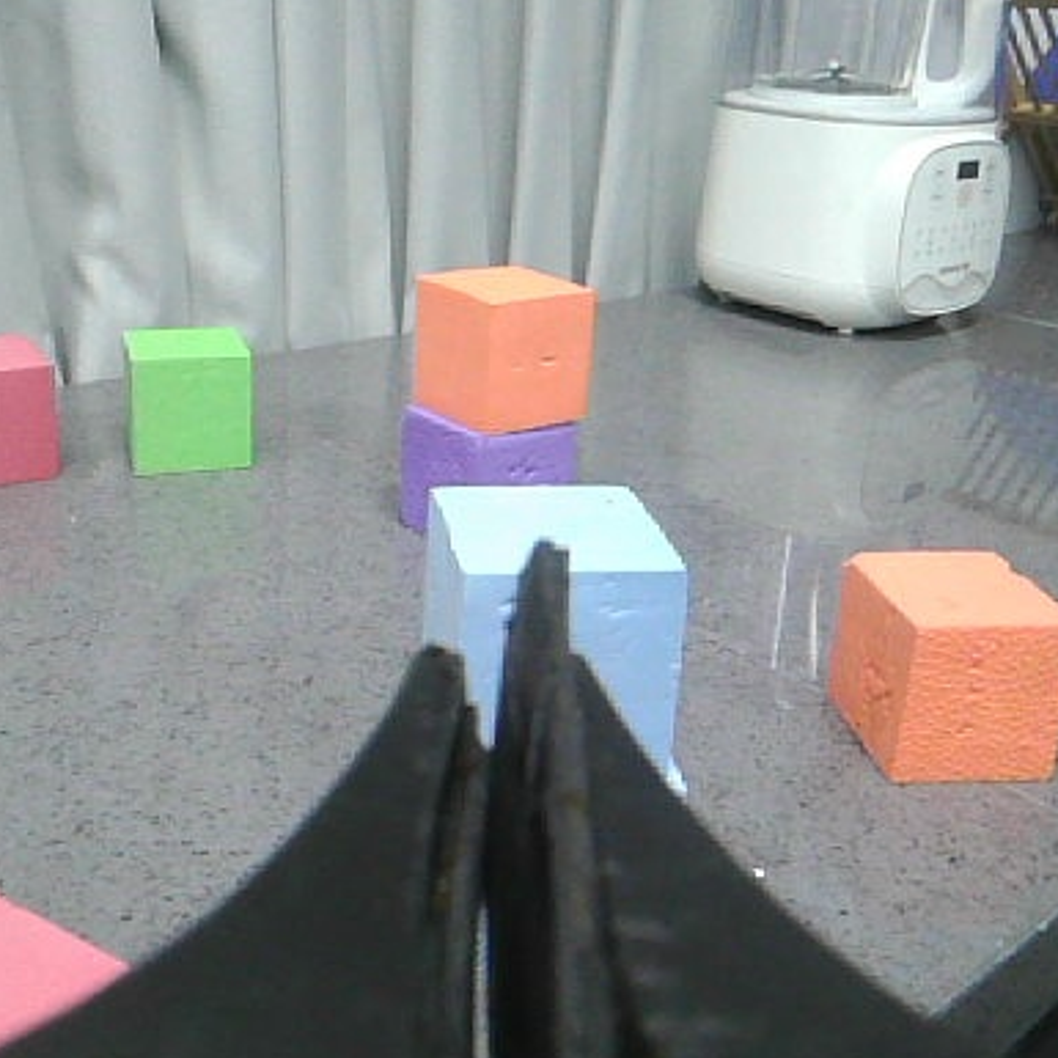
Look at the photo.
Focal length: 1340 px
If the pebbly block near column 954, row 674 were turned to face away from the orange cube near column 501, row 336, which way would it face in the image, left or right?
right

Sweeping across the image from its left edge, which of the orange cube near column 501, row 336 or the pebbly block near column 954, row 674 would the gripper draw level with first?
the orange cube

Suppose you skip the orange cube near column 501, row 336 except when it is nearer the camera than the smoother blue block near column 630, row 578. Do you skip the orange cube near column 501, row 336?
yes

